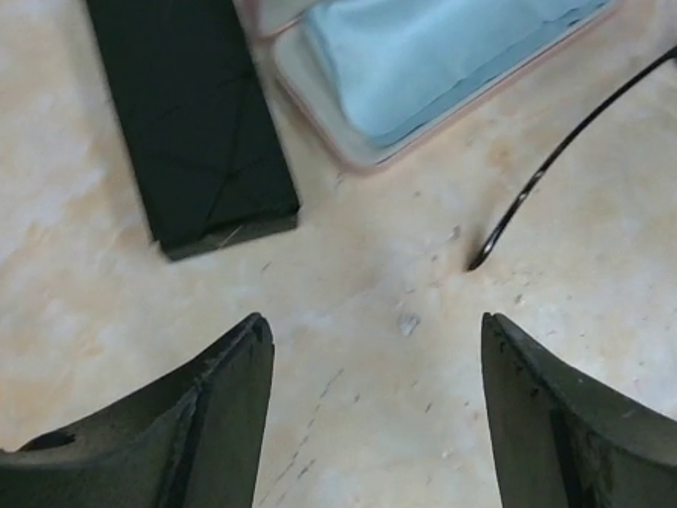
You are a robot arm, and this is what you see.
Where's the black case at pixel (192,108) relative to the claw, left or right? Easy: left.
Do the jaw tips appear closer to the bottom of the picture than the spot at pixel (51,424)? No.
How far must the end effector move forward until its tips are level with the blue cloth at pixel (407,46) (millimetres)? Estimated 152 mm.
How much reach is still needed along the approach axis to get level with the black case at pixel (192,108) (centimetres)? Roughly 9 cm ahead of the tips.
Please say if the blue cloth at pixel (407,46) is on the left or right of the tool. My answer: right.
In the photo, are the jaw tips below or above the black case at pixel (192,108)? The jaw tips appear below the black case at pixel (192,108) in the photo.
